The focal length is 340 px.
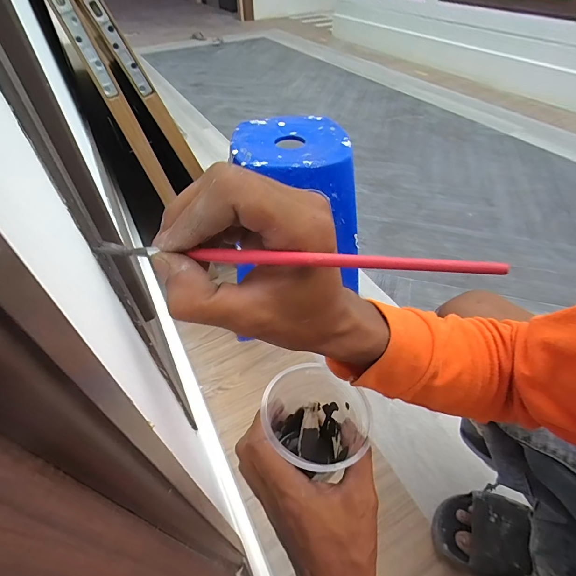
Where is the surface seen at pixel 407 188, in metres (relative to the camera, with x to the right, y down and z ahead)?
(0.537, -0.447, 1.510)

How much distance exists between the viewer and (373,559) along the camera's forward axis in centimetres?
25.0

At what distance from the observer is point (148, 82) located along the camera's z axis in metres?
0.719

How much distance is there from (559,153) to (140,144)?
1985 millimetres

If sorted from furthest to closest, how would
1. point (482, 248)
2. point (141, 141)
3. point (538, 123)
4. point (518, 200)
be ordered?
point (538, 123) → point (518, 200) → point (482, 248) → point (141, 141)

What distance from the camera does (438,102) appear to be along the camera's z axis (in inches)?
90.55

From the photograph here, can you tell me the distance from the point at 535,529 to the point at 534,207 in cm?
126.4

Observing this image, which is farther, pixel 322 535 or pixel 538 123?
pixel 538 123

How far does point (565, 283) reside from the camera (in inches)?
43.33

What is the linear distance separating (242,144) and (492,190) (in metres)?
1.214

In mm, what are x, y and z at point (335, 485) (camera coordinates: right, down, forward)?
(38, 159, 271)

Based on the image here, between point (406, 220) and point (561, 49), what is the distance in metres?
1.755

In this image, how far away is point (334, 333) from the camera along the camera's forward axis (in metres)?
0.216

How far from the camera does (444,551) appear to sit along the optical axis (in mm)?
601

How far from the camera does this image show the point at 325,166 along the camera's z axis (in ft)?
2.088

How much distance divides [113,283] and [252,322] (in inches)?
3.46

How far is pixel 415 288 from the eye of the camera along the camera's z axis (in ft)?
3.482

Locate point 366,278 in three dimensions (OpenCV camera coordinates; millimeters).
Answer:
(254, -30, 1095)

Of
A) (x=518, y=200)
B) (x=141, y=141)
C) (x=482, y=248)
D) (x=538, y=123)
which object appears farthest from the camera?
(x=538, y=123)

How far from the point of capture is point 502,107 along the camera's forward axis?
2.178 meters

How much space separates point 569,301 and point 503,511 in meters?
0.766

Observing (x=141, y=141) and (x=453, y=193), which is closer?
(x=141, y=141)

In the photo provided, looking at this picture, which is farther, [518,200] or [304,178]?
[518,200]
